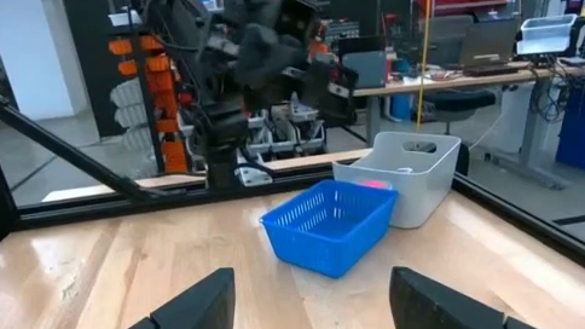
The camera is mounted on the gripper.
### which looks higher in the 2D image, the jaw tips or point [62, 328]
The jaw tips.

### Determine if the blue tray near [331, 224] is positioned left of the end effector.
No.

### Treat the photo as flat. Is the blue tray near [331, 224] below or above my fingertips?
Above.

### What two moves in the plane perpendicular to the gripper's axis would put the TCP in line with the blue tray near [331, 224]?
0.069 m to the right / 0.149 m down.

